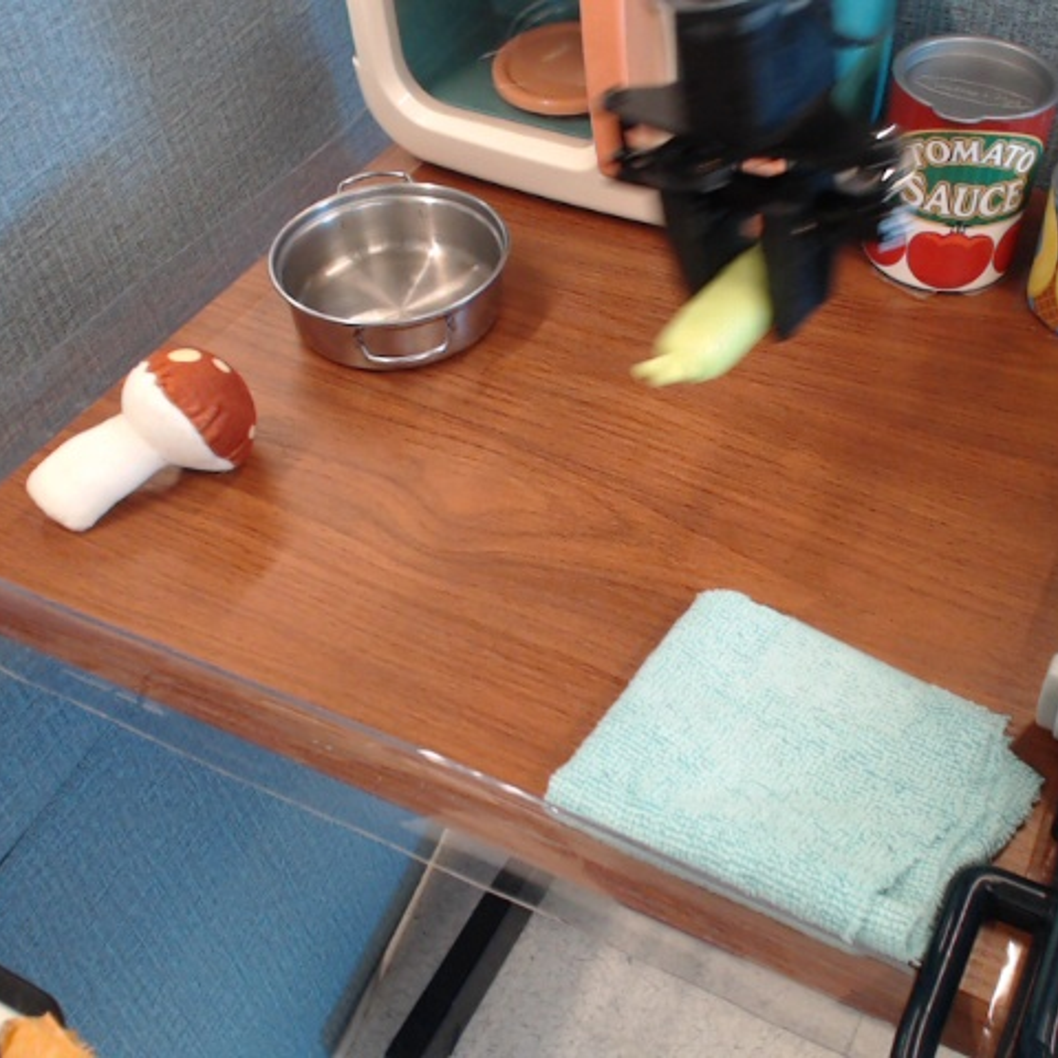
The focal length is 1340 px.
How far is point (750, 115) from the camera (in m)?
0.372
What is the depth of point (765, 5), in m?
0.346
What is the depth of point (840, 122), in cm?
38.2
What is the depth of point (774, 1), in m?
0.347
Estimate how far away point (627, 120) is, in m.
0.407
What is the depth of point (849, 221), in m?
0.385
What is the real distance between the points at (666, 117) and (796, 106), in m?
0.040
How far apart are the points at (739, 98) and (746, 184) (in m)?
0.035
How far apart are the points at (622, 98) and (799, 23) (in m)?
0.065
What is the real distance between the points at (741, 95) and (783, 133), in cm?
2.0
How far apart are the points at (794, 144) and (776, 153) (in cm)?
0.6
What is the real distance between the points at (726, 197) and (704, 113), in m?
0.033
